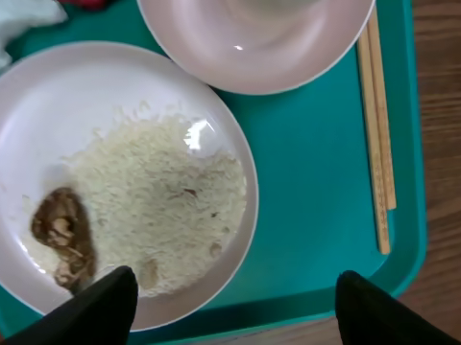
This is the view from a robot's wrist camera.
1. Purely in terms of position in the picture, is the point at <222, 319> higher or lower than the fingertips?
Lower
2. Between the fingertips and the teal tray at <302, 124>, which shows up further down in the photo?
The fingertips
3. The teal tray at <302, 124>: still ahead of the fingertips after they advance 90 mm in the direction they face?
Yes
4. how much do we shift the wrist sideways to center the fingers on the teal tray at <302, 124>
43 mm to the right
